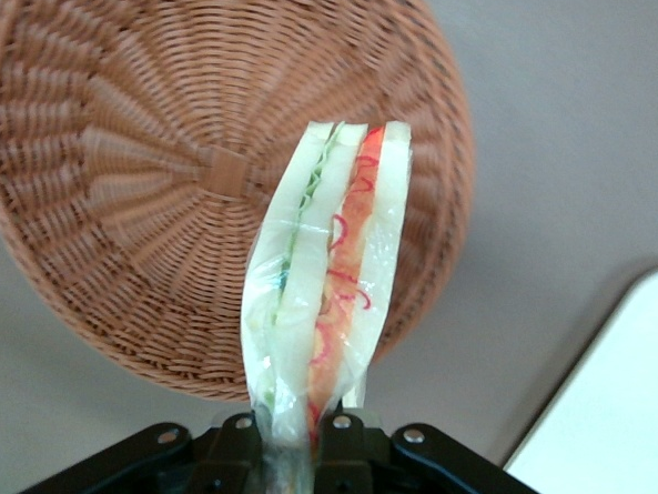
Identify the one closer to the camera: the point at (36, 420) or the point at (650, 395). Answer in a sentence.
In the comparison between the point at (36, 420) and the point at (650, 395), the closer to the camera is the point at (650, 395).

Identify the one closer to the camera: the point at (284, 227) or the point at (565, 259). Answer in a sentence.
In the comparison between the point at (284, 227) and the point at (565, 259), the closer to the camera is the point at (284, 227).

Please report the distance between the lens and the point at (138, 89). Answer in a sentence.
The image puts the point at (138, 89) at a depth of 0.28 m.

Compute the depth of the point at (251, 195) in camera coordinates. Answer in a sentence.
From where the picture was taken, the point at (251, 195) is about 0.29 m away.

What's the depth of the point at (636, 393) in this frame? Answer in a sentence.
The camera sees the point at (636, 393) at a depth of 0.31 m.

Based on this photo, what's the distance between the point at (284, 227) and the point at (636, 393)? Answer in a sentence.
The Euclidean distance from the point at (284, 227) to the point at (636, 393) measures 0.31 m.

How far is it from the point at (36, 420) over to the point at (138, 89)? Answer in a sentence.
The vector from the point at (36, 420) to the point at (138, 89) has a length of 0.31 m.

